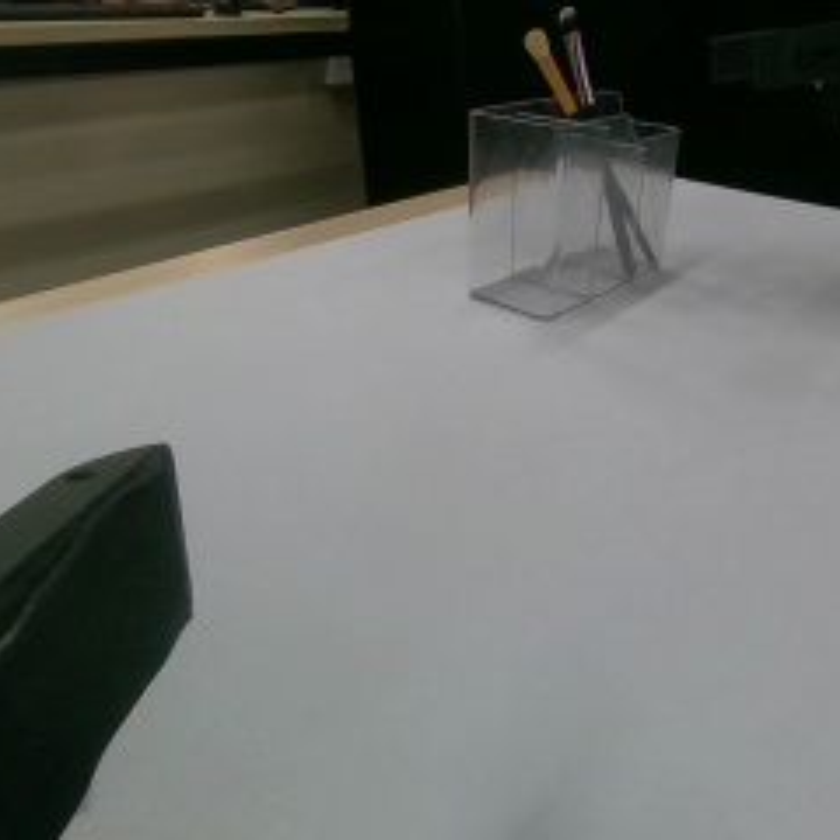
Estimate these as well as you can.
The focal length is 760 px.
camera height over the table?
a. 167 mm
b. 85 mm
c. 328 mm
a.
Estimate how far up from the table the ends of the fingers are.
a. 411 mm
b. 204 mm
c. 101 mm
c.
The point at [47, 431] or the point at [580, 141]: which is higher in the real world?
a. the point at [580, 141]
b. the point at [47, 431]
a.
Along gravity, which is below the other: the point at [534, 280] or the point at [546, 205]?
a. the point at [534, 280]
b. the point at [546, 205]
a.
